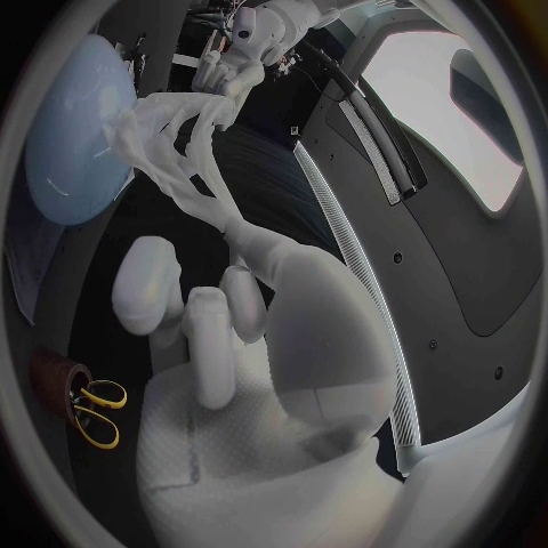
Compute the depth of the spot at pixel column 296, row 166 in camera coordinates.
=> 2135 millimeters
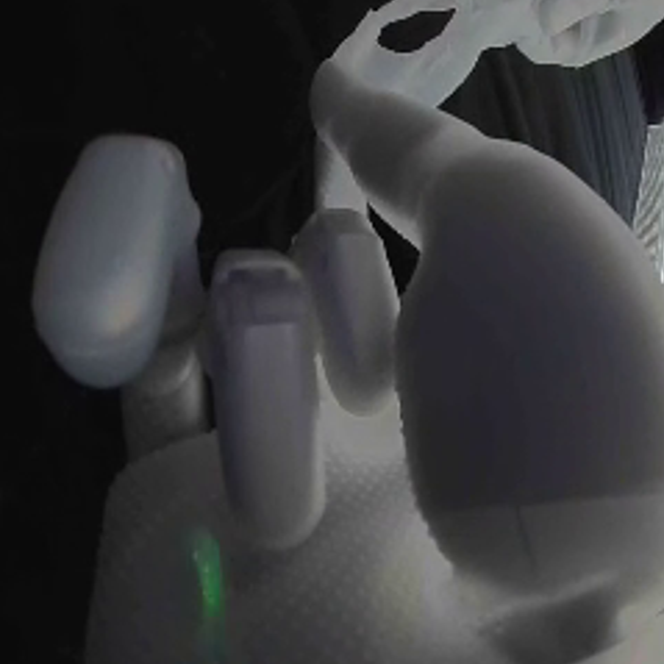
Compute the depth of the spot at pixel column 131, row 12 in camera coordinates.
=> 339 millimeters
